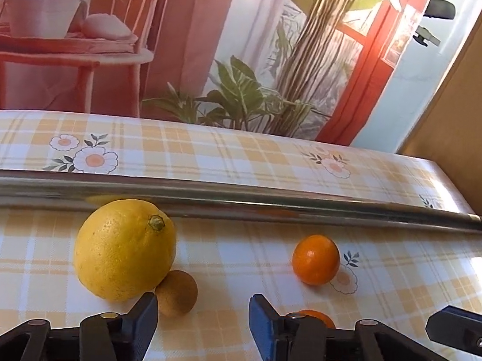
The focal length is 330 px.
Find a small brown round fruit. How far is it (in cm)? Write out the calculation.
Position in the image: (176, 293)
Opposite edges: (162, 311), (192, 277)
Apparent size = sqrt((192 - 162)**2 + (311 - 277)**2) = 45 px
Physical size ~ 2.7 cm
Depth = focal length * physical size / apparent size = 330 * 2.7 / 45 = 19.8 cm
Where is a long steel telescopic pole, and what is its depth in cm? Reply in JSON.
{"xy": [164, 193], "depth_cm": 23.1}
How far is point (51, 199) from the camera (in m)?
0.212
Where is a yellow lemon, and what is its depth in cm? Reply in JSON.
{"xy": [125, 249], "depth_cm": 15.6}
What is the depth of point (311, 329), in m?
0.092
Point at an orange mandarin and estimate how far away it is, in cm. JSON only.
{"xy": [315, 260], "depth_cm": 22.2}
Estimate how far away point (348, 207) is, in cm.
27.9
